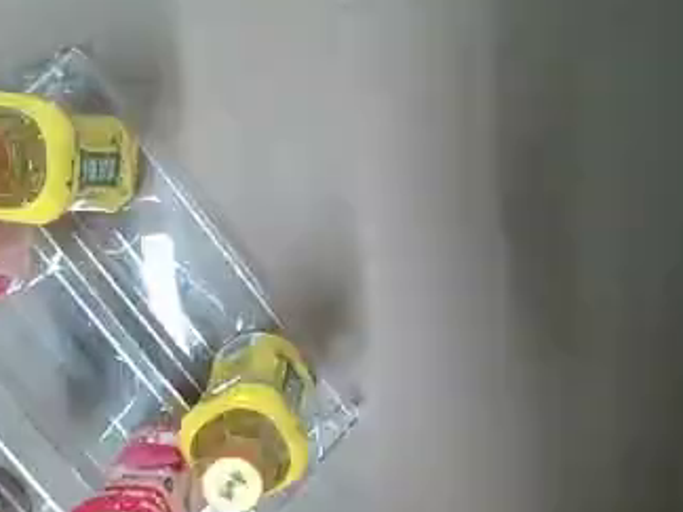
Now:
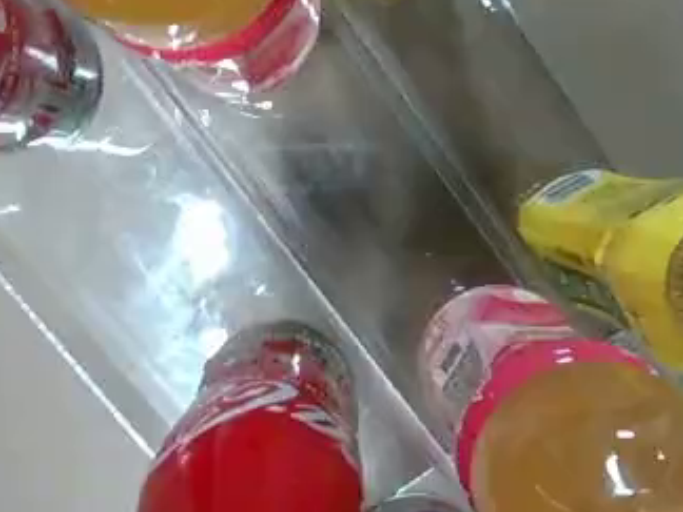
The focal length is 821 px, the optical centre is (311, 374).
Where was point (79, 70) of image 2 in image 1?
out of view
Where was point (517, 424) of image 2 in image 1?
out of view
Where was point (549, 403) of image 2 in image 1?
out of view
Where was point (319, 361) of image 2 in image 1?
out of view
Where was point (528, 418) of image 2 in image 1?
out of view
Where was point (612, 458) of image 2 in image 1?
out of view
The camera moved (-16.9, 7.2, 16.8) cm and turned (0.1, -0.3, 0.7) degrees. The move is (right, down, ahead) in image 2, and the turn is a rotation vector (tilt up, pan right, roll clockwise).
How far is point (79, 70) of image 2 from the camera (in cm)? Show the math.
Match in image 1: out of view, so can't triangulate
Depth by eye ≈ 24.4 cm
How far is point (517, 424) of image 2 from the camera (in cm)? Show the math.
Match in image 1: out of view, so can't triangulate
Depth by eye ≈ 21.1 cm
